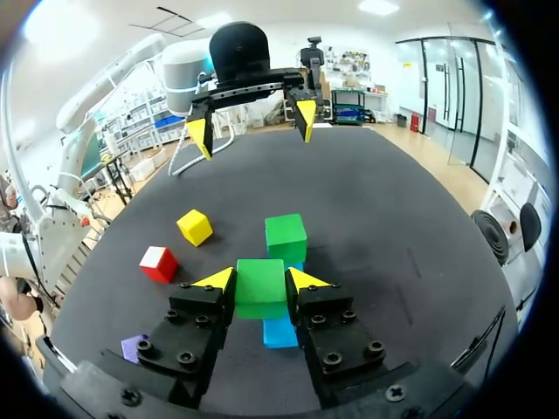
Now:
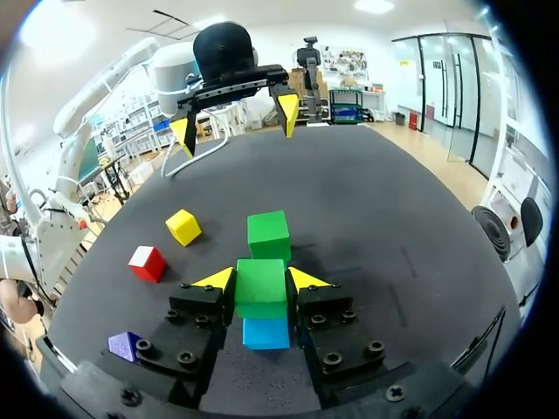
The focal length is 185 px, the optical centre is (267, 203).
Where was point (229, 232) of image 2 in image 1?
[241, 233]
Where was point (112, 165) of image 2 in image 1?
[113, 161]
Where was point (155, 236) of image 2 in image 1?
[164, 236]
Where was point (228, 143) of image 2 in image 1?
[234, 142]
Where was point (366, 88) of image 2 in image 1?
[368, 89]
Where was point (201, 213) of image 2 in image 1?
[212, 213]
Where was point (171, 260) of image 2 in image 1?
[184, 261]
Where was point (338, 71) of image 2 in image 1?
[341, 71]
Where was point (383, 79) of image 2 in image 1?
[386, 81]
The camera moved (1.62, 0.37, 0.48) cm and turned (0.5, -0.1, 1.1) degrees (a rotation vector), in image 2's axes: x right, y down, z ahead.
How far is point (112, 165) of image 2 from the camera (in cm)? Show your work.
Same point in image 1: (113, 161)
Lens distortion: too large to triangulate
Depth ≈ 98.0 cm
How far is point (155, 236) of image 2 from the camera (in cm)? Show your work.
Same point in image 1: (164, 236)
Lens distortion: too large to triangulate
Depth ≈ 23.5 cm
